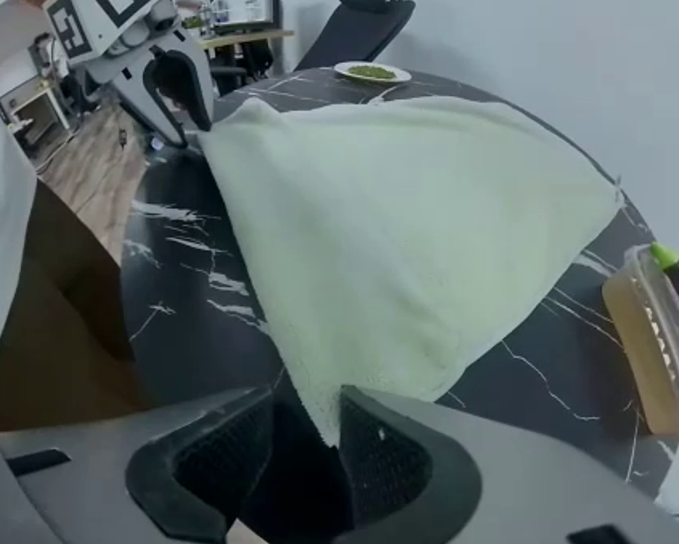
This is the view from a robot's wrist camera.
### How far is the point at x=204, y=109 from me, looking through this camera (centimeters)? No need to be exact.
Its depth is about 20 cm.

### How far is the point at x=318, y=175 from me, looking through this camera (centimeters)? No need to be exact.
Its depth is about 17 cm.

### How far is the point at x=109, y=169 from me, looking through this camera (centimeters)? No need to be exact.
Its depth is about 128 cm.

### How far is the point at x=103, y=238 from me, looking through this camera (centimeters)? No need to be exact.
Its depth is about 93 cm.

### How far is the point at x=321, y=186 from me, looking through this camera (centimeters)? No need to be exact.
Its depth is about 16 cm.

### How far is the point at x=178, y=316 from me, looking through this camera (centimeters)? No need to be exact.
Its depth is about 12 cm.

